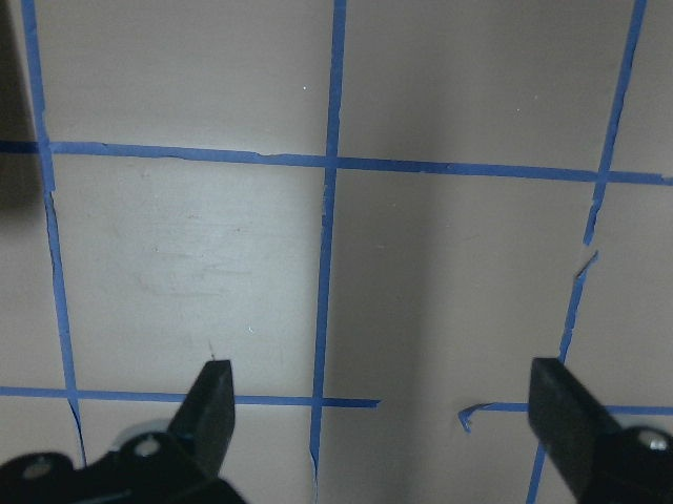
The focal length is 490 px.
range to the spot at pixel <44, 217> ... 42.3 cm
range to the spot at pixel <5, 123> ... 40.2 cm
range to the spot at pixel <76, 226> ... 42.5 cm
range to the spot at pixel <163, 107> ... 40.4 cm
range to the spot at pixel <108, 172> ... 41.5 cm
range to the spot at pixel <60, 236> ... 42.7 cm
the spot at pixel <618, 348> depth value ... 46.8 cm
